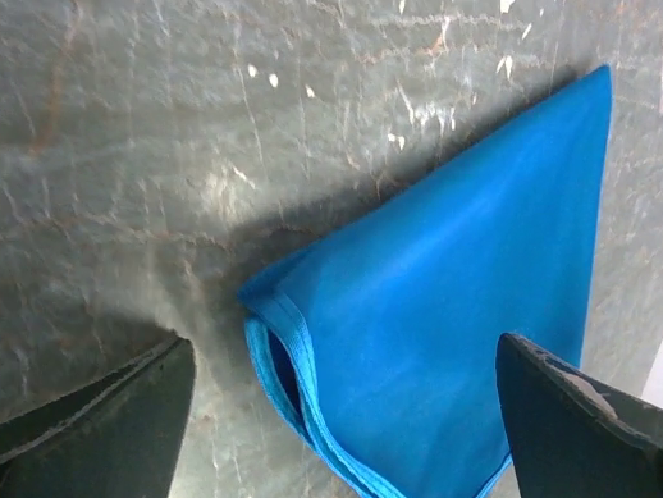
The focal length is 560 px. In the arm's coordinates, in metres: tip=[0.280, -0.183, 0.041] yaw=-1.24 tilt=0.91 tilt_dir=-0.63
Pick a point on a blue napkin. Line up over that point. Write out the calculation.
Blue napkin: pixel (382, 311)
Going straight down, the gripper lands at: (317, 336)
Offset right in the picture ~ 0.046 m
Offset up in the picture ~ -0.015 m (as if seen from straight overhead; perspective puts the point's pixel above the landing spot)
Picture right, in the arm's axes = (cos(yaw), sin(yaw)) = (cos(-1.24), sin(-1.24)) = (0.325, -0.946)
Picture up, in the arm's axes = (-sin(yaw), cos(yaw)) = (0.946, 0.325)
Move = offset right * picture right + offset up * picture up = 0.046 * (0.325, -0.946) + (-0.015) * (0.946, 0.325) = (0.001, -0.048) m
Target = tip + move = (0.280, -0.183) + (0.001, -0.048) = (0.281, -0.231) m
Distance to move = sqrt(0.001**2 + (-0.048)**2) = 0.048 m
Lined up before moving (within 0.02 m)? 0.048 >= 0.02, so no
